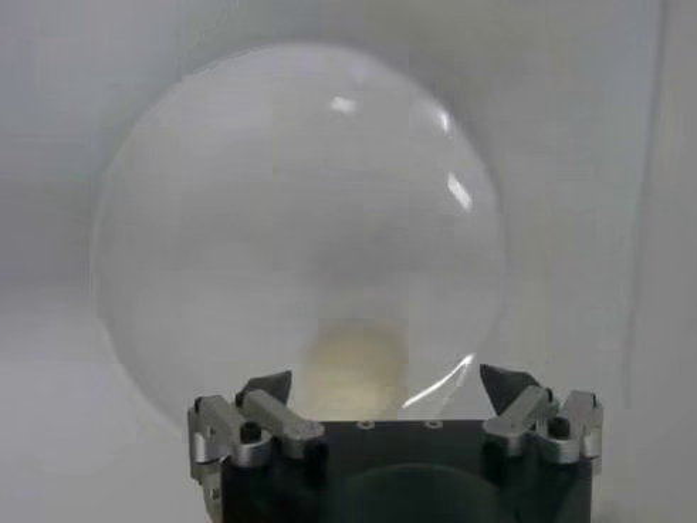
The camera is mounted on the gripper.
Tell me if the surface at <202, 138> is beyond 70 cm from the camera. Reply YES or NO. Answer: NO
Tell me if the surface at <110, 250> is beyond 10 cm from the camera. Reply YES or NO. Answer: YES
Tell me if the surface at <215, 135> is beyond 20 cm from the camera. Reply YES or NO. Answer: YES
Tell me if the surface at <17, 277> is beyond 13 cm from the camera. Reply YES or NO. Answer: YES
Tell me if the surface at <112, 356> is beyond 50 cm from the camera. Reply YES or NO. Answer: NO
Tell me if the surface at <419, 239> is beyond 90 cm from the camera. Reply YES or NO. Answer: NO
